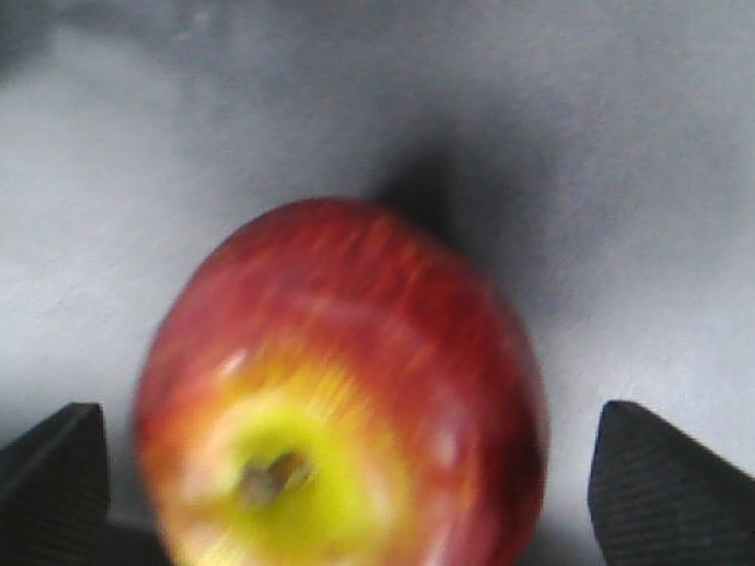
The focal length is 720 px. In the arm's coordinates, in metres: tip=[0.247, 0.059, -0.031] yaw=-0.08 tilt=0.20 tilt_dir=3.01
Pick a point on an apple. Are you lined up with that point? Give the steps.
Apple: at (336, 414)
Spot straight below the gripper: (356, 460)
Gap right in the picture ≈ -0.001 m
Gap up in the picture ≈ 0.016 m
Picture right, in the arm's axes = (cos(yaw), sin(yaw)) = (cos(-0.08), sin(-0.08)) = (0.997, -0.080)
Picture up, in the arm's axes = (-sin(yaw), cos(yaw)) = (0.080, 0.997)
Move = gap right * picture right + gap up * picture up = -0.001 * (0.997, -0.080) + 0.016 * (0.080, 0.997) = (0.000, 0.016) m
Goal = tip + move = (0.247, 0.059) + (0.000, 0.016) = (0.247, 0.075) m
Length of the move = sqrt(0.000^2 + 0.016^2) = 0.016 m
Lined up (within 0.02 m)? 0.016 < 0.02, so yes
